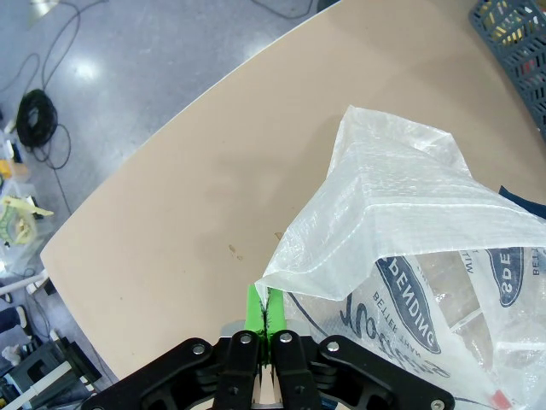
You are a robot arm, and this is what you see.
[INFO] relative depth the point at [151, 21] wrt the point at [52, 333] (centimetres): -41.4
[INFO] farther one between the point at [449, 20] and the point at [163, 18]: point at [163, 18]
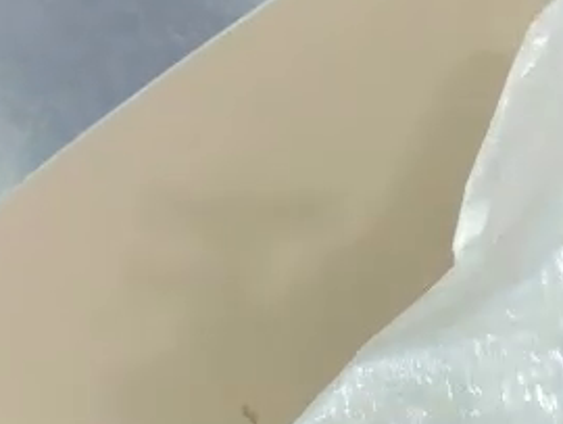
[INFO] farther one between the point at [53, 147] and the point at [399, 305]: point at [53, 147]
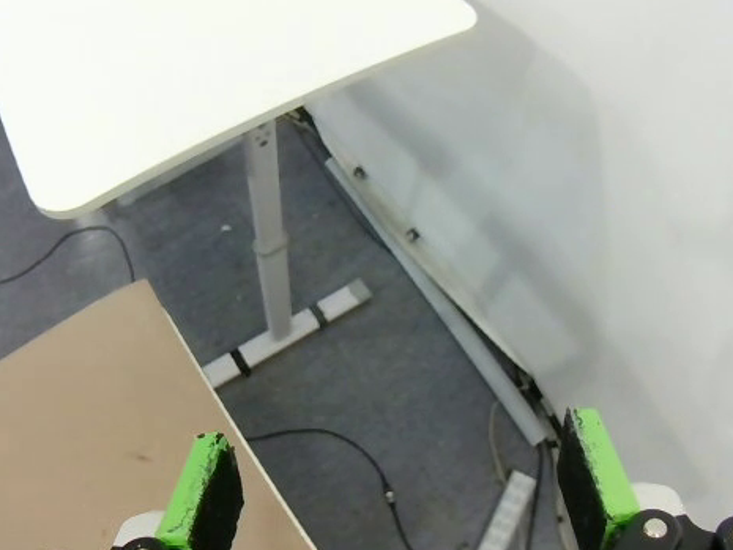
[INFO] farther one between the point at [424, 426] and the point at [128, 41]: point at [424, 426]
